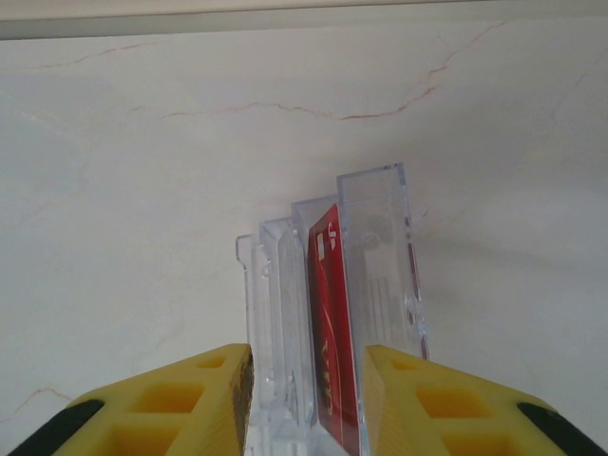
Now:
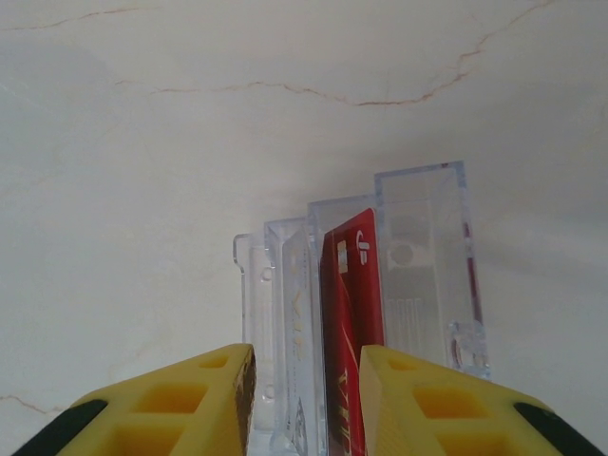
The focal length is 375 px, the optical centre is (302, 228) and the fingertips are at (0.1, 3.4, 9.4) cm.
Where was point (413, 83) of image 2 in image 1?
[389, 97]
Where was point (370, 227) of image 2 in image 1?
[336, 220]
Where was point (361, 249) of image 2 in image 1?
[331, 239]
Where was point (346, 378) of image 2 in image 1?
[326, 347]
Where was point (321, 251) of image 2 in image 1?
[307, 244]
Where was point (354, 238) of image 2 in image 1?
[327, 231]
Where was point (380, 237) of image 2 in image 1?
[343, 228]
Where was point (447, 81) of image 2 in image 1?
[419, 94]
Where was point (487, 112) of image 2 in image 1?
[453, 120]
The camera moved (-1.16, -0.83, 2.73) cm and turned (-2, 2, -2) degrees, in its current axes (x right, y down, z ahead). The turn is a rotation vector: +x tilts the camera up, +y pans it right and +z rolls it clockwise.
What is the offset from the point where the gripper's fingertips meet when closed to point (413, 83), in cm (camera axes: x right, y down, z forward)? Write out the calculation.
Match in image 1: (389, 97)
Lens distortion: small
With the camera's turn undone = (389, 97) rotated by (2, -2, 2) degrees = (381, 86)
Shift in x = 381 − 413 = -32 px
Pixels from centre = 381 − 302 = 79 px
Depth = (focal length × move right − pixels from centre × move ahead) / shift = (375 × (-1.16) − 79 × 2.73) / (-32) = (-435 − 215.67) / (-32) = -650.67 / (-32) = 20.3 cm
Right of the camera = (x − centre x) × depth / focal length = (413 − 302) × 20.3 / 375 = 6.0 cm
Down from the camera = (y − centre y) × depth / focal length = (83 − 228) × 20.3 / 375 = -7.8 cm
From the fingertips = (right, down, depth) − fingertips = (6.0, -7.8, 20.3) − (0.1, 3.4, 9.4) = (5.9, -11.2, 10.9) cm
Would the fingertips close on that exact spot? no
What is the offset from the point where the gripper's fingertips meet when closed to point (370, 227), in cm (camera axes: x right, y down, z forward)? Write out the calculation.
Match in image 1: (336, 220)
Lens distortion: small
With the camera's turn undone = (336, 220) rotated by (2, -2, 2) degrees = (323, 208)
Shift in x = 323 − 370 = -47 px
Pixels from centre = 323 − 302 = 21 px
Depth = (focal length × move right − pixels from centre × move ahead) / shift = (375 × (-1.16) − 21 × 2.73) / (-47) = (-435 − 57.33) / (-47) = -492.33 / (-47) = 10.5 cm
Right of the camera = (x − centre x) × depth / focal length = (370 − 302) × 10.5 / 375 = 1.9 cm
Down from the camera = (y − centre y) × depth / focal length = (227 − 228) × 10.5 / 375 = 0.0 cm
From the fingertips = (right, down, depth) − fingertips = (1.9, 0.0, 10.5) − (0.1, 3.4, 9.4) = (1.8, -3.4, 1.1) cm
Would the fingertips close on that exact spot? no
